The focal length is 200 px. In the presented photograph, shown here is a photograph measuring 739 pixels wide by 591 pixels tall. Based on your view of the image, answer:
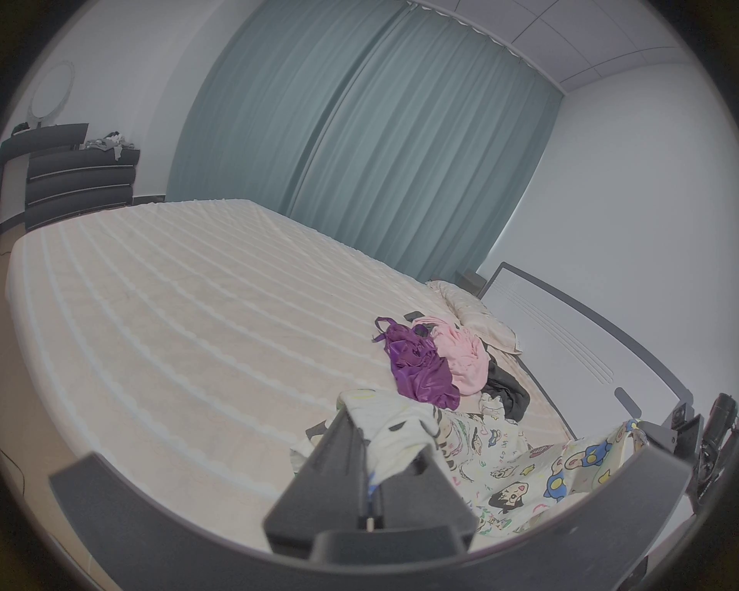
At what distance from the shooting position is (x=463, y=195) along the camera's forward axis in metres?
1.470

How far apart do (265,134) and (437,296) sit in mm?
1893

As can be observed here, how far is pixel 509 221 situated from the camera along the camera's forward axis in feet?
4.936

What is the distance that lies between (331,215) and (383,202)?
1.440ft

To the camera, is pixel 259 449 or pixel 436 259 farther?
pixel 436 259

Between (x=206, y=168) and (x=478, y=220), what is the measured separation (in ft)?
8.465

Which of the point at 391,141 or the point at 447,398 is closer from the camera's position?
the point at 447,398

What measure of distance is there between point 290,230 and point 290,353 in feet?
2.919

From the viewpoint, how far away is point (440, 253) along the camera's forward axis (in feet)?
5.571

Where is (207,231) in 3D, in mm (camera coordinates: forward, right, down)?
(595, -595, -236)

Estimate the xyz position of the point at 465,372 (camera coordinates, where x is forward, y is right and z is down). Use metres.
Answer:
(0.477, 0.256, 0.204)

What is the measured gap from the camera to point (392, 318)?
2.304 ft

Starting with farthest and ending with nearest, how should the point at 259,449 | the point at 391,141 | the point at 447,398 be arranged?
the point at 391,141 → the point at 447,398 → the point at 259,449

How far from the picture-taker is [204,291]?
366 mm

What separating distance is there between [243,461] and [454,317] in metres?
1.046

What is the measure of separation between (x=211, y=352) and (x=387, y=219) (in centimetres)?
151.9

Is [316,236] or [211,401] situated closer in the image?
[211,401]

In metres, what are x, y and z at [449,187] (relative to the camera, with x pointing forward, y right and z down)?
(1.427, 0.654, -0.875)

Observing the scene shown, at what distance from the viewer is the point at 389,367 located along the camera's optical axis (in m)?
0.459

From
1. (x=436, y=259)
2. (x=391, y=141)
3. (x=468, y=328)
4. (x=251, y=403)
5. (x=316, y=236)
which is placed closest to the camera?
(x=251, y=403)

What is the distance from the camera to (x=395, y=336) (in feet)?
1.756

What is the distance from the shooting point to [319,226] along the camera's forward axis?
1.589 meters

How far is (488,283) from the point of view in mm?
1445
